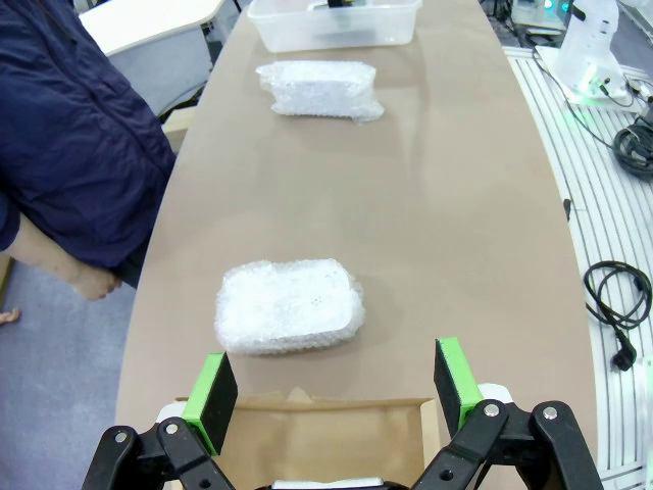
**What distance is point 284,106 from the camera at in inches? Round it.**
22 in

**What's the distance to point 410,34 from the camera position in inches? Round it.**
24 in

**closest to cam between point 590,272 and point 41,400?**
point 590,272

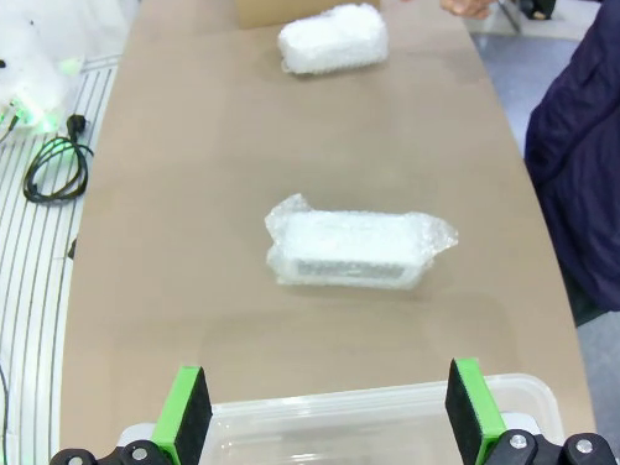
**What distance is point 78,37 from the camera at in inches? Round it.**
71 in

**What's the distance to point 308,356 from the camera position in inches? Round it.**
18 in

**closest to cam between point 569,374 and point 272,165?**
point 569,374

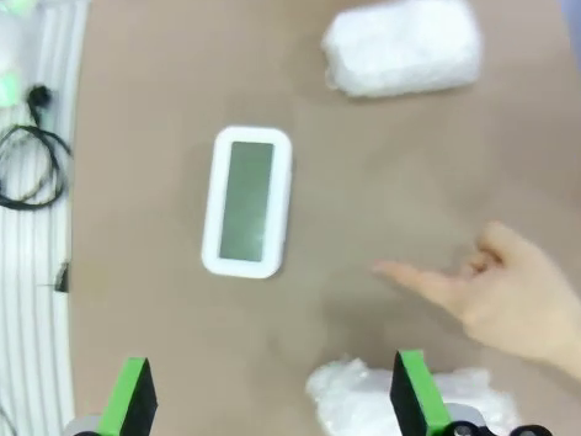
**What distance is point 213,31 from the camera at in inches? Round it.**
19 in

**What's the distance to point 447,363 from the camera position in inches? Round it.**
16 in

